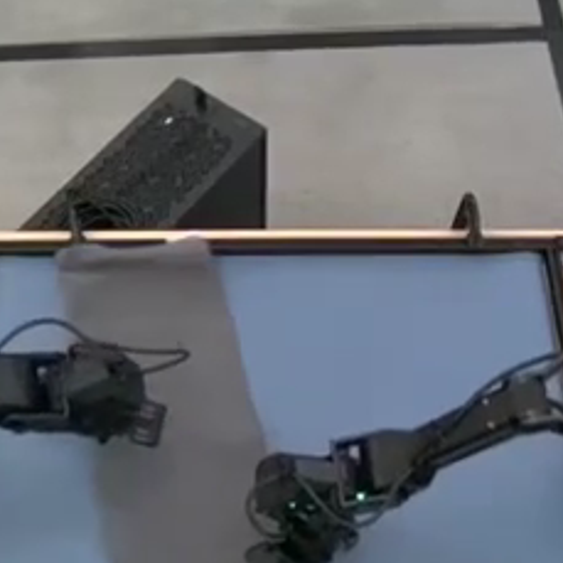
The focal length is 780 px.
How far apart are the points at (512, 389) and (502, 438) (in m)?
0.06
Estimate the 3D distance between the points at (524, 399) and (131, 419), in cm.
47.4
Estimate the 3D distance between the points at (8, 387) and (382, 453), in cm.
39.6
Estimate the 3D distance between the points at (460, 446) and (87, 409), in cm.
40.0
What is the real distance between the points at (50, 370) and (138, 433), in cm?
14.8
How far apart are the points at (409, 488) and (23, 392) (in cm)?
41.6
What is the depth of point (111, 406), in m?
0.86
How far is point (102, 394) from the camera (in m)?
0.85
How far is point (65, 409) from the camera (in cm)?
84.8
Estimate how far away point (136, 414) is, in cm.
96.2
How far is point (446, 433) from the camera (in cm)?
77.0
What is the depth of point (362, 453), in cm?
84.5
